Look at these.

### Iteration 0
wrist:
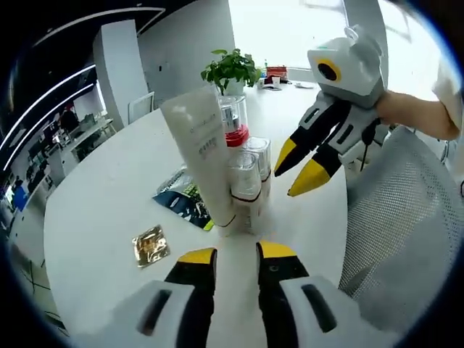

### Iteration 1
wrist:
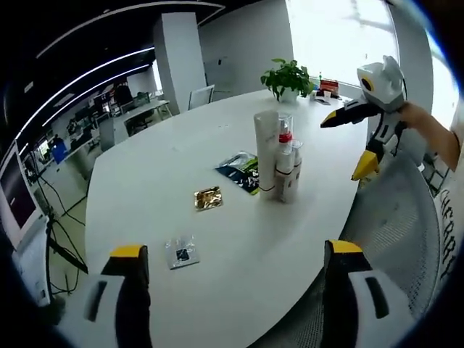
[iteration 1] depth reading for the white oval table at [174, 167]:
47 cm
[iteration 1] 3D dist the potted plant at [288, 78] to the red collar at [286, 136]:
83 cm
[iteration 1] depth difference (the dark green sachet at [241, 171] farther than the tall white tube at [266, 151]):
16 cm
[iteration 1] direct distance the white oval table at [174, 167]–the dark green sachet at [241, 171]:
23 cm
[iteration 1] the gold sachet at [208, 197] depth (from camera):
35 cm
